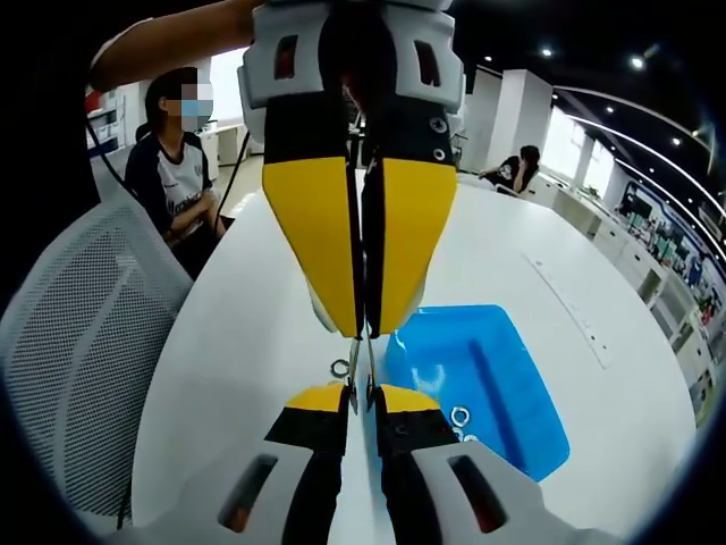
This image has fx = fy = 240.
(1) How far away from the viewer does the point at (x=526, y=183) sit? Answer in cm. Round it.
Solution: 173 cm
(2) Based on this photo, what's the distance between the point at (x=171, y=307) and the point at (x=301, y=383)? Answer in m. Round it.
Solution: 0.20 m
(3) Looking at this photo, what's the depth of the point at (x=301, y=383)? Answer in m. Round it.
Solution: 0.19 m
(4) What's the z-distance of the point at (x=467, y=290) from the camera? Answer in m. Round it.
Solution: 0.31 m
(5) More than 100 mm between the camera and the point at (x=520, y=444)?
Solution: yes
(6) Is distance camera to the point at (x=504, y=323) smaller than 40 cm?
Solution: yes
